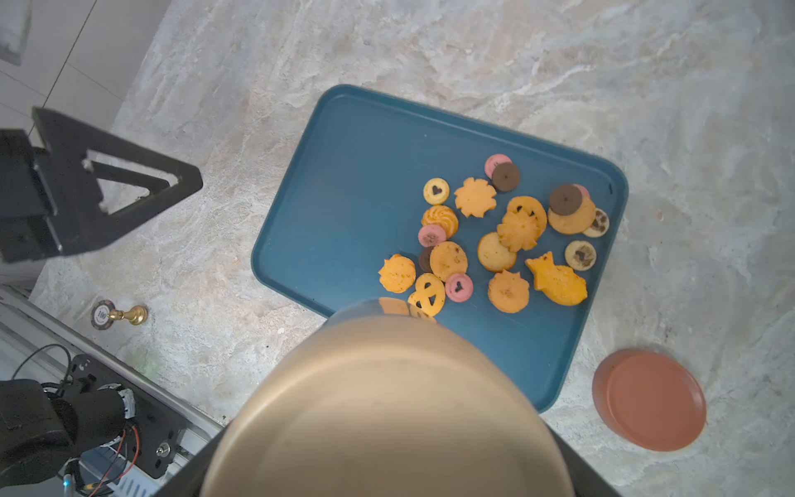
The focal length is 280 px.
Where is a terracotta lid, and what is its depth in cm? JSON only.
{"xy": [649, 400], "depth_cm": 26.3}
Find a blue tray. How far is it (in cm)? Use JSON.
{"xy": [352, 193], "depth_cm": 36.1}
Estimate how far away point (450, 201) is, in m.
0.336
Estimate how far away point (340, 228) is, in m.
0.357
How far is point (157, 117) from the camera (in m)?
0.450
